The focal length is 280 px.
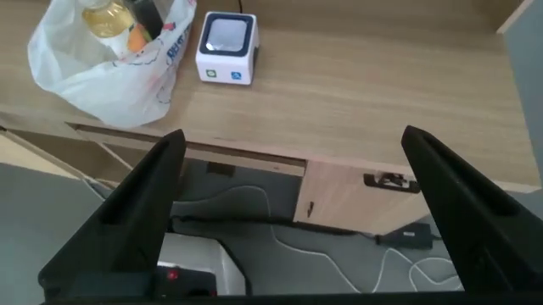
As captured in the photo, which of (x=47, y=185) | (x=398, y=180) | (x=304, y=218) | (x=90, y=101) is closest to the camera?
(x=90, y=101)

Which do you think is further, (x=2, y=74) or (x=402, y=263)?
(x=402, y=263)

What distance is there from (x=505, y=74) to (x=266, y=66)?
45.0 centimetres

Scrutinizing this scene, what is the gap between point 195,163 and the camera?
1.227 m

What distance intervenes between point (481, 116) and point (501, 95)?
0.227 ft

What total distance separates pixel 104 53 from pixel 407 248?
115.5 centimetres

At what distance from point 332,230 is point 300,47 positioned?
2.564ft

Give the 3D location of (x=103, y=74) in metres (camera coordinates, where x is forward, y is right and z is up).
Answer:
(0.398, -0.243, 0.113)

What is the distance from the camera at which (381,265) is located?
105.4 cm

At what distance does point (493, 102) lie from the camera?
49.6 centimetres

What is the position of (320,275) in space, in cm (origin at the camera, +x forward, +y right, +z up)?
(103.6, 17.8, -45.8)

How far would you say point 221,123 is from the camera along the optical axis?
0.476 metres

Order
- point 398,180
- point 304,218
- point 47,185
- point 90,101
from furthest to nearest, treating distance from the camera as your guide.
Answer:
point 47,185 > point 304,218 > point 398,180 > point 90,101

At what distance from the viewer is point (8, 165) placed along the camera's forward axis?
4.059 feet

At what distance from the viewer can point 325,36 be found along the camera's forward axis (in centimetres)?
56.6

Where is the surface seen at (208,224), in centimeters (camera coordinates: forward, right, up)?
(110.7, -25.5, -28.3)

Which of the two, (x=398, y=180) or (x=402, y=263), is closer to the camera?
(x=398, y=180)

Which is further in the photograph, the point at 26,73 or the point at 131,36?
the point at 26,73

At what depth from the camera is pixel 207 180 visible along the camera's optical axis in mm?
1185

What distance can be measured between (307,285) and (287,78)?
81.2cm

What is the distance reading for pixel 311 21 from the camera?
0.585 meters

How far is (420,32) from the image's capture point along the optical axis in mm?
569

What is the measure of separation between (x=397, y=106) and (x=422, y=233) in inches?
31.46
